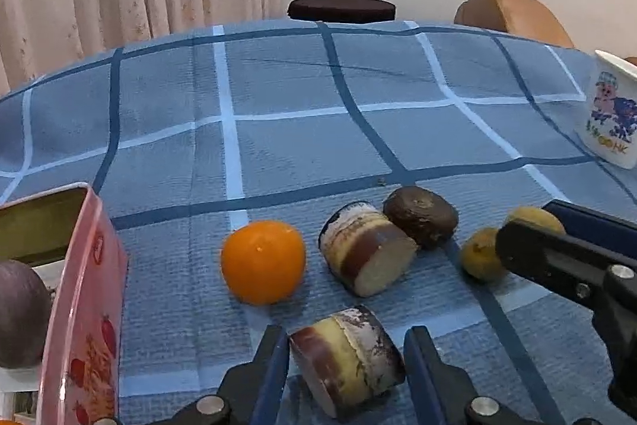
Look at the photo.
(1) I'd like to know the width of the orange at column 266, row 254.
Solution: 36mm.
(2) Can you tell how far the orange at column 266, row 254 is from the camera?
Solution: 144mm.
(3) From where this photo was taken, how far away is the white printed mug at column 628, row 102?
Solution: 239mm.
